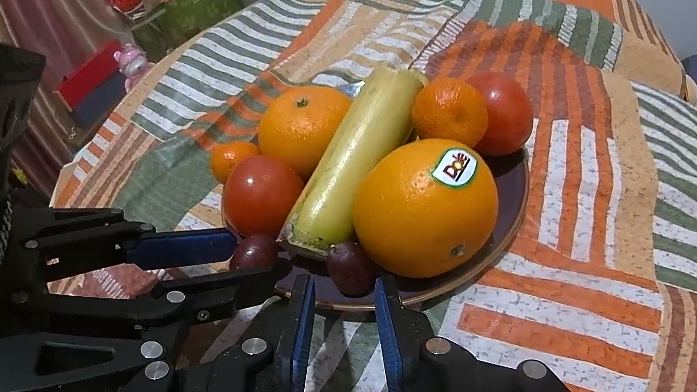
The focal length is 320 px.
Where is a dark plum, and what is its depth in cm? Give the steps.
Location: (347, 261)
Endpoints: (334, 244), (368, 294)
Size in the image = √((368 − 334)² + (294 − 244)²) = 60 px
Physical size ≈ 2.7 cm
Depth = focal length × physical size ÷ size in the image = 320 × 2.7 ÷ 60 = 14.4 cm
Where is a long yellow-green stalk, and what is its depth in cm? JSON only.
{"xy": [352, 156], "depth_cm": 14.7}
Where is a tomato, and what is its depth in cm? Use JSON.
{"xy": [504, 111], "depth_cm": 14.9}
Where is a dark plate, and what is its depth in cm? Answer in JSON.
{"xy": [520, 196], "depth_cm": 15.1}
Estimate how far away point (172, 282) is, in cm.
10.7
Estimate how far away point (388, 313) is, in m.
0.094
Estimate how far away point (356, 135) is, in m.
0.150
